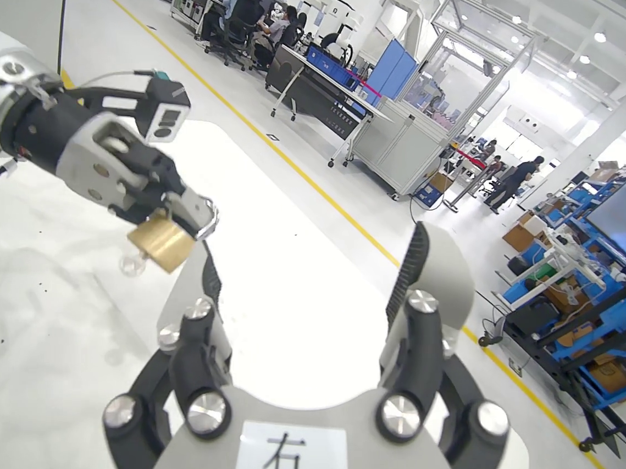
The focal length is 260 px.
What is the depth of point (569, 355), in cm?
198.4
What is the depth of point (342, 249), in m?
1.938
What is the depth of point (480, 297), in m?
2.372
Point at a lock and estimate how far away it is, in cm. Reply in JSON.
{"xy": [162, 244], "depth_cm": 21.8}
